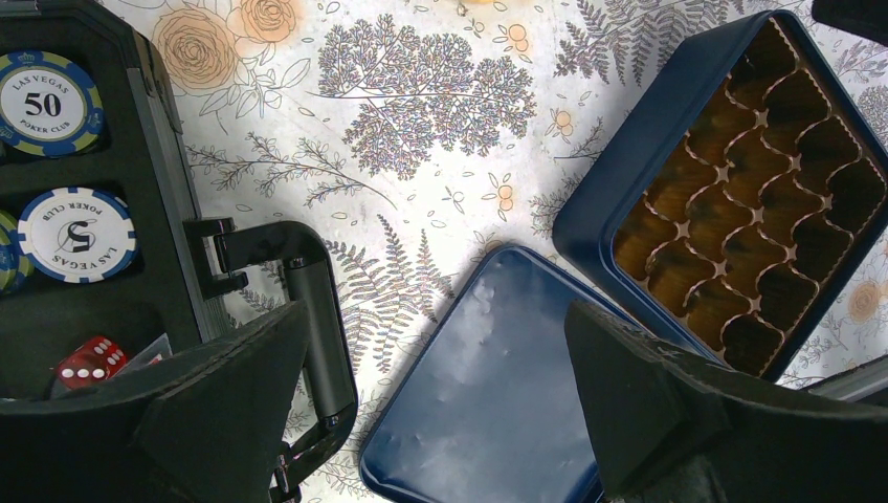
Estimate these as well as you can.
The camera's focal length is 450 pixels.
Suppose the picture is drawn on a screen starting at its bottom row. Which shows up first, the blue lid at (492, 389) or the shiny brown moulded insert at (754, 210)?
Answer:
the blue lid
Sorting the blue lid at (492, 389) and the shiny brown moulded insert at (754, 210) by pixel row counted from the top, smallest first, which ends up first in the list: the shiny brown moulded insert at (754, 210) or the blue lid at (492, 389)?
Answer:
the shiny brown moulded insert
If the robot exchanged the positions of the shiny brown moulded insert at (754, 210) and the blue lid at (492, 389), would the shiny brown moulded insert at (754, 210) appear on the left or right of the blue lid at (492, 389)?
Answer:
left
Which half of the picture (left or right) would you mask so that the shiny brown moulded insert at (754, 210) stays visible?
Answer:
left
